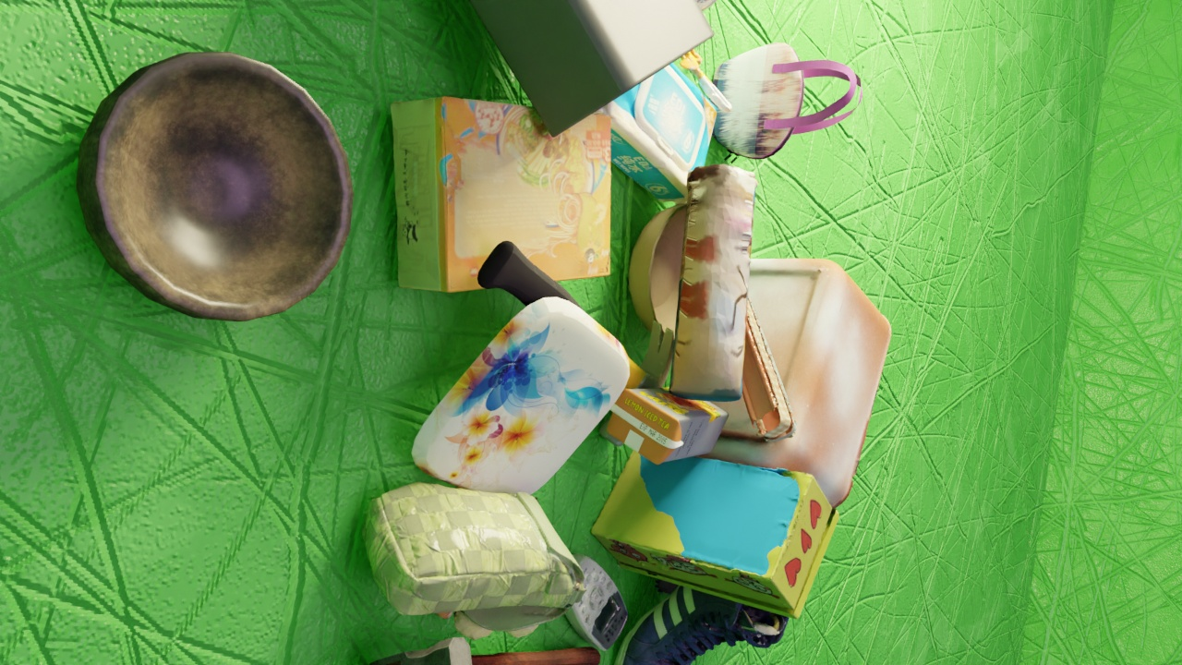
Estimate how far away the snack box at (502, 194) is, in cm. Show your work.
Edges: (394, 191), (611, 191)
True size across the line of sight ≈ 18.2 cm
Size in pixels = 611 - 394 = 217 px
Focal length ≈ 850 px
Distance from the camera = focal length · true size / size in pixels = 850 · 18.2 / 217 = 71.3 cm
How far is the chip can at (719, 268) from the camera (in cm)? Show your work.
Edges: (721, 164), (704, 400)
True size across the line of sight ≈ 23.4 cm
Size in pixels = √((721 - 704)² + (400 - 164)²) = 237 px
Distance from the camera = focal length · true size / size in pixels = 850 · 23.4 / 237 = 83.9 cm
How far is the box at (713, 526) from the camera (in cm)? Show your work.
Edges: (610, 491), (824, 555)
True size across the line of sight ≈ 22.7 cm
Size in pixels = √((824 - 610)² + (555 - 491)²) = 223 px
Distance from the camera = focal length · true size / size in pixels = 850 · 22.7 / 223 = 86.5 cm
